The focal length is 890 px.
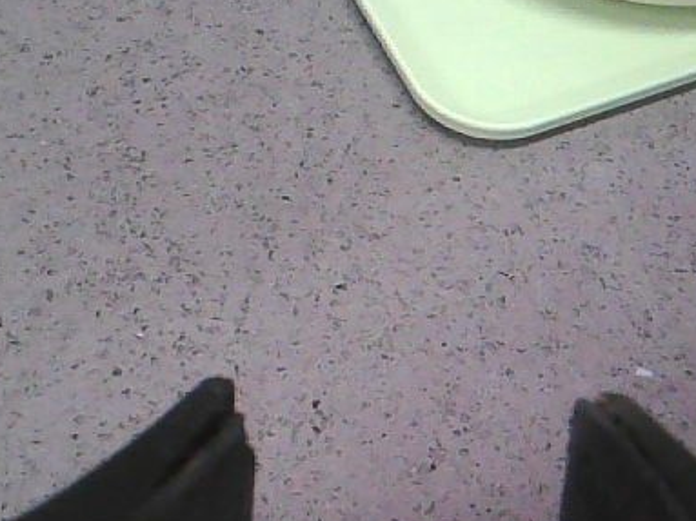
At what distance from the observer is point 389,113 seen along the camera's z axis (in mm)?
332

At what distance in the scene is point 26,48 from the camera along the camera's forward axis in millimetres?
346

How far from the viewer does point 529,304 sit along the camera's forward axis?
0.29 metres

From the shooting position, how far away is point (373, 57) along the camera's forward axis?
1.138ft

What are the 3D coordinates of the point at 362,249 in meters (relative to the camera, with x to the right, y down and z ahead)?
(0.005, -0.004, 0.300)

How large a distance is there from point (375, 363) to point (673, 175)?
134mm

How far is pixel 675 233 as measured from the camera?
1.000 ft

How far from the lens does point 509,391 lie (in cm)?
27.3

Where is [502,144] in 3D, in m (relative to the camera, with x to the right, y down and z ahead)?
(0.057, -0.043, 0.324)

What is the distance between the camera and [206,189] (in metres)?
0.31

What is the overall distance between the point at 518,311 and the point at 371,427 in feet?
0.20

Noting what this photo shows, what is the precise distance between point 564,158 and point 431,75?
60mm

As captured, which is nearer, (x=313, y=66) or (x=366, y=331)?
(x=366, y=331)

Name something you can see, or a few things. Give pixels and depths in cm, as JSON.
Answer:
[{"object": "table", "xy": [119, 175], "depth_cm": 31.6}]

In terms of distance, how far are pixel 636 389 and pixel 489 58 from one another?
0.469 ft

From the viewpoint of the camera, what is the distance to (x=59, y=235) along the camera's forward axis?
0.30 m

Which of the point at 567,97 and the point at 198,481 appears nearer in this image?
the point at 198,481

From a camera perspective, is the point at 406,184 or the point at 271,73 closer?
the point at 406,184
